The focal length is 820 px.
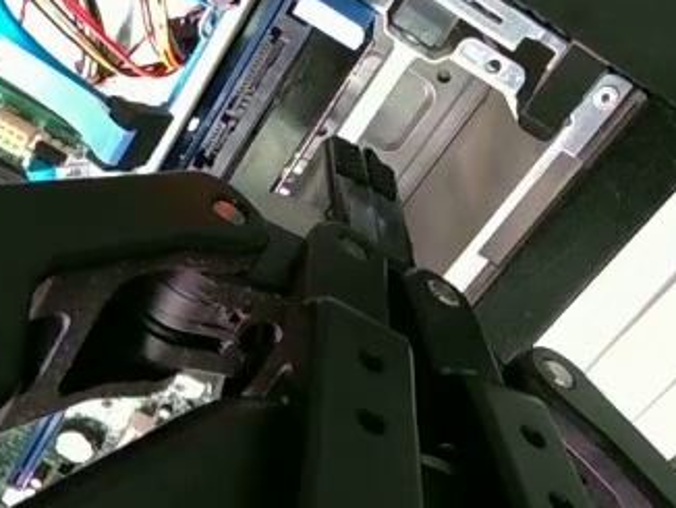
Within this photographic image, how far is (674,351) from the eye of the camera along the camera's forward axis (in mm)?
408

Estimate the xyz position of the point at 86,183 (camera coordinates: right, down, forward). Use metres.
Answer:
(-0.032, -0.009, 0.102)

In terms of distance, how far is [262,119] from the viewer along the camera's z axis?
7.85 inches

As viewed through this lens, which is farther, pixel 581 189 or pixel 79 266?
pixel 581 189

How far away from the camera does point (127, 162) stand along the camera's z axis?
163 mm

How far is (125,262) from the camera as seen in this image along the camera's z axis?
0.318ft

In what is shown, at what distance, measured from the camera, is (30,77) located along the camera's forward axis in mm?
160

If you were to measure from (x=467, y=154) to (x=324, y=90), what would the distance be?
14.0cm

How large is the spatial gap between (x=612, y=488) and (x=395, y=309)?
1.57 inches

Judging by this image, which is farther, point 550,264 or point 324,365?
point 550,264

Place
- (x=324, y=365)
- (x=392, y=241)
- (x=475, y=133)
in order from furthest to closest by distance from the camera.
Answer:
(x=475, y=133) > (x=392, y=241) > (x=324, y=365)

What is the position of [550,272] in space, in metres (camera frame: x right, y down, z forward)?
(0.049, 0.004, 0.192)

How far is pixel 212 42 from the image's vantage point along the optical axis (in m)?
0.197

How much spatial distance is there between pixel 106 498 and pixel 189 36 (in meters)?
0.258

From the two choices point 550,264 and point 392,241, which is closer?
point 392,241

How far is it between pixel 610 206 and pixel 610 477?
0.086m

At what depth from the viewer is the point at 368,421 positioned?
0.086 meters

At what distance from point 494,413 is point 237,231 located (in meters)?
0.042

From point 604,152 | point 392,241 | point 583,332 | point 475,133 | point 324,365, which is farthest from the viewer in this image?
point 583,332

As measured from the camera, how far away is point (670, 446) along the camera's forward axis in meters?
0.435

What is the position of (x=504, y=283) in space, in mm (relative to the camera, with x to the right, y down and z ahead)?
(39, 7, 194)

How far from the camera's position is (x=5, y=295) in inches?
3.11

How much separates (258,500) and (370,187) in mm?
90
